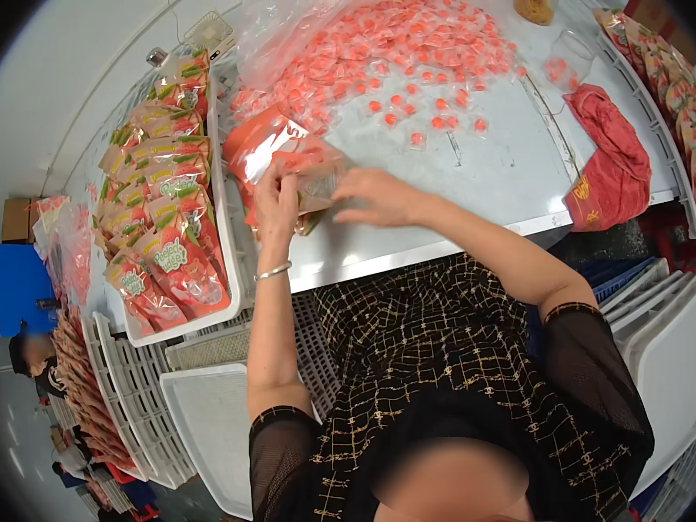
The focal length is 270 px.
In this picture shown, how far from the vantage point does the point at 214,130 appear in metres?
0.484

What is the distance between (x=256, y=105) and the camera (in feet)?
1.640

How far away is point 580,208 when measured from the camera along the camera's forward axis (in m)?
0.335

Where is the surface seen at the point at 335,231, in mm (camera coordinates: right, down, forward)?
(-22, -51, 464)

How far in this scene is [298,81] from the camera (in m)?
0.435

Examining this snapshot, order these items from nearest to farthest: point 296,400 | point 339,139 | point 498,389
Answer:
point 498,389 → point 296,400 → point 339,139

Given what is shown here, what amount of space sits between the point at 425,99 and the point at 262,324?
0.478m

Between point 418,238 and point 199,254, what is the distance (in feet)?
1.336

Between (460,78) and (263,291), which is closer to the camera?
(263,291)

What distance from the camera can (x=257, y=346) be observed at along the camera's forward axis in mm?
324

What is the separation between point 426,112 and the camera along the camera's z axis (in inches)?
16.81

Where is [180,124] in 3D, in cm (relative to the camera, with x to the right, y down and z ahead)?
(-35.5, -29.2, 43.0)

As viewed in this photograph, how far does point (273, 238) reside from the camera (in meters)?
0.322

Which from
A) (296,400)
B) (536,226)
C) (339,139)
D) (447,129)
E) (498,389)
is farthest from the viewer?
(339,139)

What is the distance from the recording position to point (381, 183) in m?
0.301

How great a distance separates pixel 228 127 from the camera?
22.34 inches

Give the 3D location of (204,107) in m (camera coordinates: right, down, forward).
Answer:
(-0.335, -0.360, 0.479)

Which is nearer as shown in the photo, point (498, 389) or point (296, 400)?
point (498, 389)

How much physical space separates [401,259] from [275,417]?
0.301 meters

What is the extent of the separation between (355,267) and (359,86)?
361 mm

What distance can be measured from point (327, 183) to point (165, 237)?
341 mm

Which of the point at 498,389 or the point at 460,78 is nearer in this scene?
the point at 498,389

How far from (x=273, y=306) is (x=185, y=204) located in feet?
0.984
